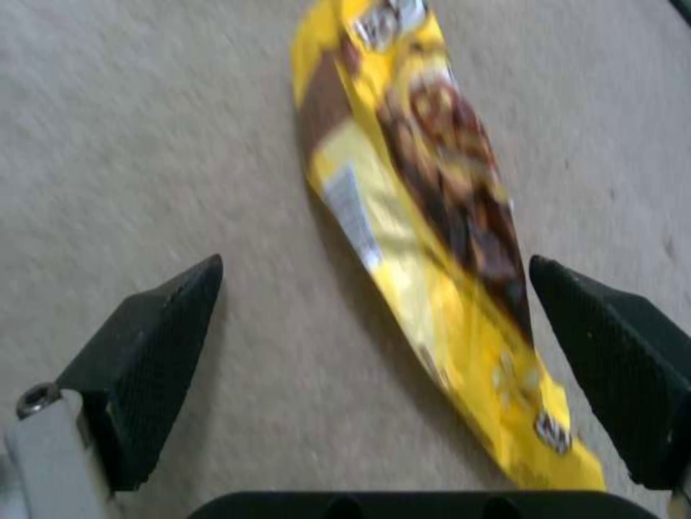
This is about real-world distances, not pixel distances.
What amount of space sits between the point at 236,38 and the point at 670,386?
176 millimetres

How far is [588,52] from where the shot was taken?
349mm

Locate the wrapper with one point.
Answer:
[424, 216]

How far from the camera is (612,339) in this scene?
0.084 metres

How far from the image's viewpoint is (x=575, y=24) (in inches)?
14.13

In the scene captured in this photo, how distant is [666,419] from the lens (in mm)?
71

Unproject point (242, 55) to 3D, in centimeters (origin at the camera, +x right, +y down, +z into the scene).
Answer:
(-4.7, -7.1, 16.0)

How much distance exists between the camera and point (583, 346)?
95mm

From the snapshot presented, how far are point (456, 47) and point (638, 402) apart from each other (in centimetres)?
21.0

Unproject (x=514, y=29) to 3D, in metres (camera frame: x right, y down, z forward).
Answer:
(0.140, -0.144, 0.288)

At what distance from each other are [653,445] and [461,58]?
0.211m

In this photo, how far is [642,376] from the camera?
0.076 metres

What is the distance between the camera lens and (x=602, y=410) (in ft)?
0.289

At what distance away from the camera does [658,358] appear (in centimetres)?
7.3
